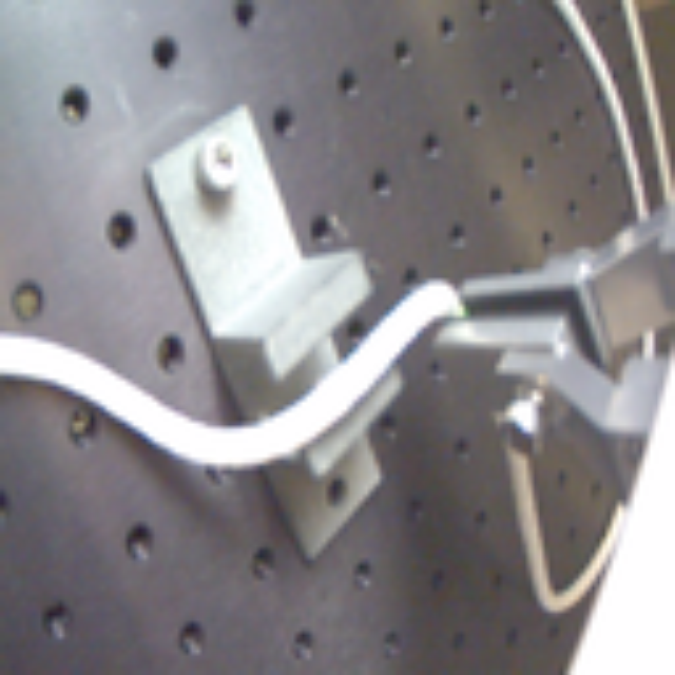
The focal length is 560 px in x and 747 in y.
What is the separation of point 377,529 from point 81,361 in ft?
0.304

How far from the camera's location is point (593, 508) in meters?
0.239

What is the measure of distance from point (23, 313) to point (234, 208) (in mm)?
54

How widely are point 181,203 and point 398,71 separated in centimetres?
7.9

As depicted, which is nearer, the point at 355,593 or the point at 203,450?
the point at 203,450

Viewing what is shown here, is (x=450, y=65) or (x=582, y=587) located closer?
(x=450, y=65)

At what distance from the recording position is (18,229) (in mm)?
102

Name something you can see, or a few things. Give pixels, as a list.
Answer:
- cable [187,429]

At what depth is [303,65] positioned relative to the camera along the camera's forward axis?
143mm

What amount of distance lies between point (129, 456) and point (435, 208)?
0.107 meters

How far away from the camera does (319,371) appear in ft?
0.465

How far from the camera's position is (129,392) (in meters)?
0.112

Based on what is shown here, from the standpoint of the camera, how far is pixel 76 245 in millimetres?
110

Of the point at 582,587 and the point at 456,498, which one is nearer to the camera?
the point at 456,498

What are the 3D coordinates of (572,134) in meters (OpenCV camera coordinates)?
(0.101, -0.068, 0.223)

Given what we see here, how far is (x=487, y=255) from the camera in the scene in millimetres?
188

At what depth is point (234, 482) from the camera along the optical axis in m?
0.134

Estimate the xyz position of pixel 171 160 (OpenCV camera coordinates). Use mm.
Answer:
(-39, -31, 119)
